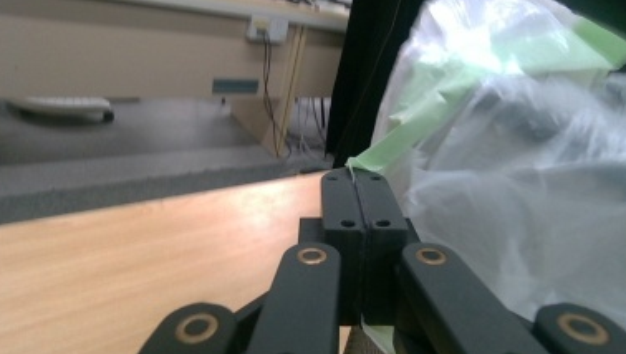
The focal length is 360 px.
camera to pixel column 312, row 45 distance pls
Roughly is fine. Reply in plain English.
The distance between the lens and pixel column 312, row 45 is 64 in.
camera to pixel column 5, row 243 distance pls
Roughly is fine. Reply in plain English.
The distance between the lens and pixel column 5, row 243 is 13 in.
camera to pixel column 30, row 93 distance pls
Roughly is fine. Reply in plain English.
The distance between the lens and pixel column 30, row 93 is 46 in.
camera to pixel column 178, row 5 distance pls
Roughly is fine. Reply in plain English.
The distance between the lens and pixel column 178, row 5 is 49 in.
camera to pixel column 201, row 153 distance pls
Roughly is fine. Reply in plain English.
The distance between the lens and pixel column 201, row 153 is 67 in.
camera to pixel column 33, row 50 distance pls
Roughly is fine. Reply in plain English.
The distance between the lens and pixel column 33, row 50 is 43 in.
